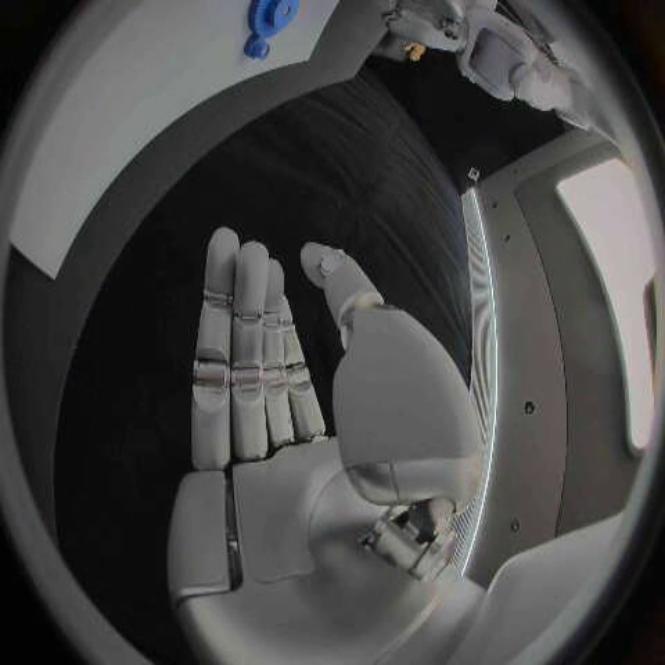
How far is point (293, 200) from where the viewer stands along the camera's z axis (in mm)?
640

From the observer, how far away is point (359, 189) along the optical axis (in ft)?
2.844

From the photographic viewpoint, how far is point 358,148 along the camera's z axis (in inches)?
35.30

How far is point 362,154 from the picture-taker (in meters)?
0.912

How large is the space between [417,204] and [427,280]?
20.05 inches

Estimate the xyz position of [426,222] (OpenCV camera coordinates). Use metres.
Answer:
(0.758, -0.674, 1.237)

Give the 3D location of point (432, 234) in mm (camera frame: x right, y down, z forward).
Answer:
(835, -614, 1276)

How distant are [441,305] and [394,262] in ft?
1.769

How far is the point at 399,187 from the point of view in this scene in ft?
3.584

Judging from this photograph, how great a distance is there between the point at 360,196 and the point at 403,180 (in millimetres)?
581

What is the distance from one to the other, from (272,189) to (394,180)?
0.901 metres

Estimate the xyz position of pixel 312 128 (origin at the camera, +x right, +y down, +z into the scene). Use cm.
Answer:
(-7.5, -80.3, 71.5)

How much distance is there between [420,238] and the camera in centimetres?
114.7

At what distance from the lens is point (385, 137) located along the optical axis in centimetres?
110.3

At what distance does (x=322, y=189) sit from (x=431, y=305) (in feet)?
2.905

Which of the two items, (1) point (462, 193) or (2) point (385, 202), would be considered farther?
(1) point (462, 193)

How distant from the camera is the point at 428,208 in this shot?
131.1 cm

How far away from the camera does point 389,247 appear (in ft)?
3.103

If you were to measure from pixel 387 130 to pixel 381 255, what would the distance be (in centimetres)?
104.1

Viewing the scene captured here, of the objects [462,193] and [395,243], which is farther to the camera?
[462,193]

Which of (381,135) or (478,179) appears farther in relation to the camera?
(478,179)
